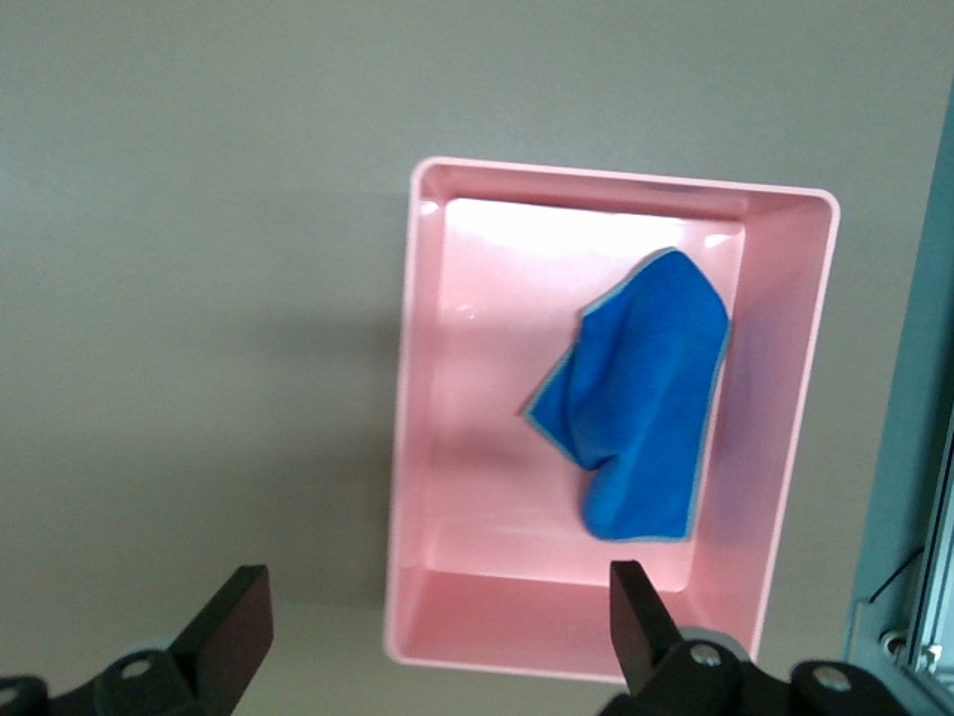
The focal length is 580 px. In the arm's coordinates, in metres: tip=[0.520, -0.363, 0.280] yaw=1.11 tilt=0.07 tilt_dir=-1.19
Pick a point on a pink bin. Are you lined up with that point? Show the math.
Pink bin: at (406, 448)
Where the gripper would land: (480, 375)
Error right in the image: about -0.045 m
Error up in the image: about -0.031 m
Image right, in the arm's axes = (cos(yaw), sin(yaw)) = (cos(1.11), sin(1.11)) = (0.445, 0.896)
Image up, in the arm's axes = (-sin(yaw), cos(yaw)) = (-0.896, 0.445)
Move = error right * image right + error up * image up = -0.045 * (0.445, 0.896) + (-0.031) * (-0.896, 0.445) = (0.008, -0.054) m
Goal = tip + move = (0.520, -0.363) + (0.008, -0.054) = (0.528, -0.417) m
Length of the move = sqrt(0.008^2 + (-0.054)^2) = 0.055 m
Lined up (within 0.02 m)? 0.055 >= 0.02, so no
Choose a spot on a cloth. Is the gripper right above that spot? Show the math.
Cloth: at (641, 396)
Where the gripper would land: (480, 375)
Error right in the image: about 0.110 m
Error up in the image: about -0.003 m
Image right, in the arm's axes = (cos(yaw), sin(yaw)) = (cos(1.11), sin(1.11)) = (0.445, 0.896)
Image up, in the arm's axes = (-sin(yaw), cos(yaw)) = (-0.896, 0.445)
Move = error right * image right + error up * image up = 0.110 * (0.445, 0.896) + (-0.003) * (-0.896, 0.445) = (0.052, 0.097) m
Goal = tip + move = (0.520, -0.363) + (0.052, 0.097) = (0.572, -0.266) m
Length of the move = sqrt(0.052^2 + 0.097^2) = 0.110 m
Lined up (within 0.02 m)? 0.110 >= 0.02, so no
